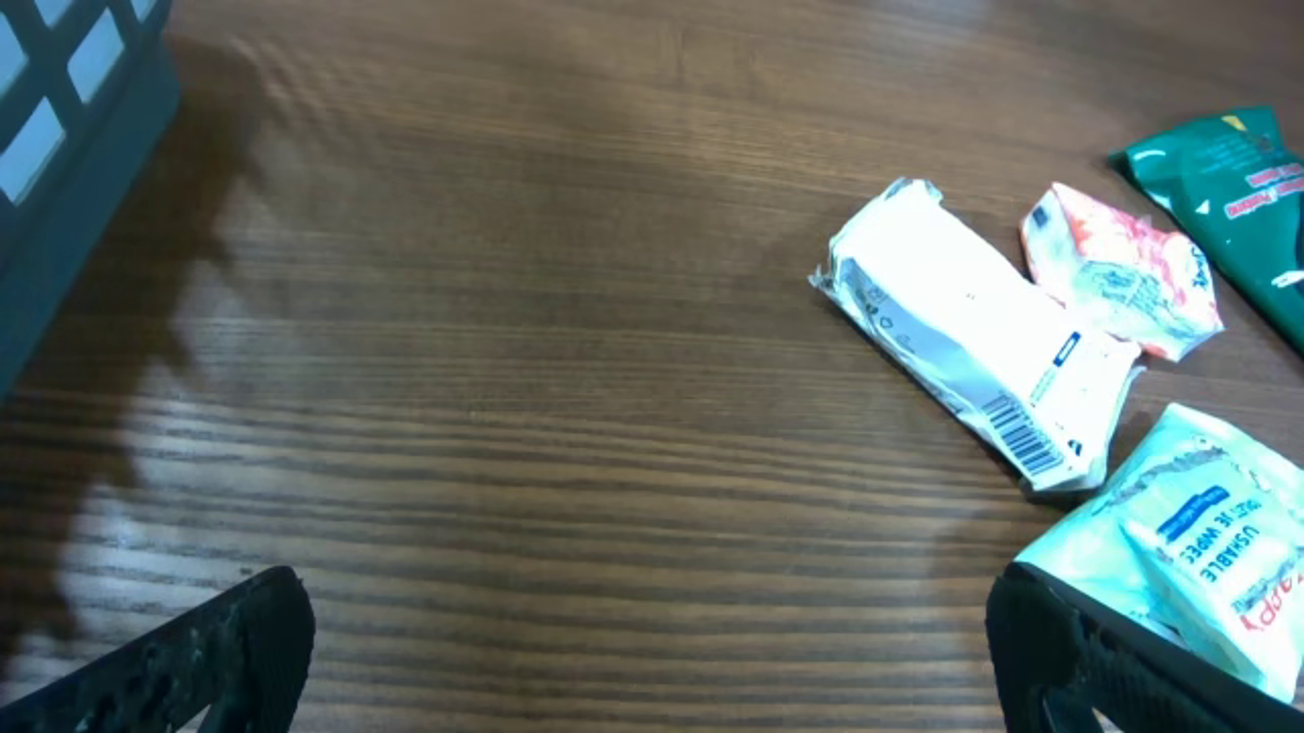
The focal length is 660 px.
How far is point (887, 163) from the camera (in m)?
0.316
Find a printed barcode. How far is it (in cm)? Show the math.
Location: (1029, 446)
Opposite edges: (993, 402), (1048, 470)
Size in pixels = sqrt((1048 - 993)^2 + (470 - 402)^2) = 87 px
True size ≈ 2.9 cm
Distance = focal length * true size / size in pixels = 660 * 2.9 / 87 = 22.0 cm
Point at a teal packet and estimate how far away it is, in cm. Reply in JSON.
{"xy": [1215, 170], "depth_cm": 33.8}
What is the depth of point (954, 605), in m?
0.214
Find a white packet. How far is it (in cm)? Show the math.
Location: (1021, 367)
Opposite edges: (863, 212), (1108, 439)
Size in pixels = sqrt((1108 - 863)^2 + (439 - 212)^2) = 334 px
True size ≈ 11.8 cm
Distance = focal length * true size / size in pixels = 660 * 11.8 / 334 = 23.3 cm
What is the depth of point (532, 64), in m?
0.296
